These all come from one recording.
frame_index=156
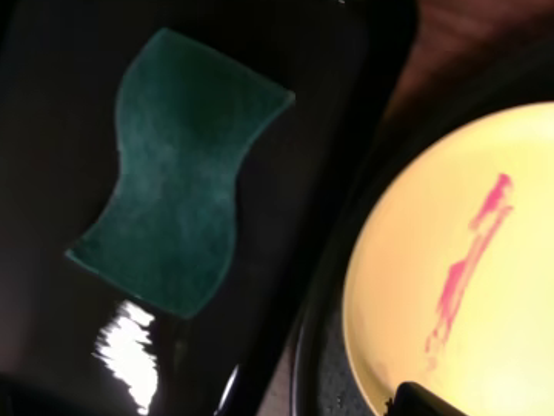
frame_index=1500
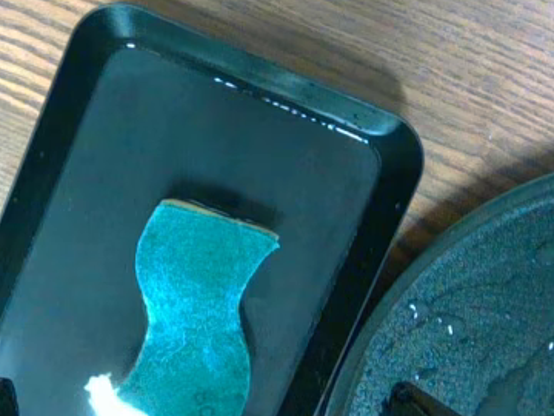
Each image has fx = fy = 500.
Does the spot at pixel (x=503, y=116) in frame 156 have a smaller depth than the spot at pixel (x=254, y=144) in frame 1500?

Yes.

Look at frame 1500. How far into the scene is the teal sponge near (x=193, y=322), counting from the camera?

25.9 cm.

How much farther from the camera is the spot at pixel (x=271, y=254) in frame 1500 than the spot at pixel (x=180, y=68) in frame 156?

6.9 cm.

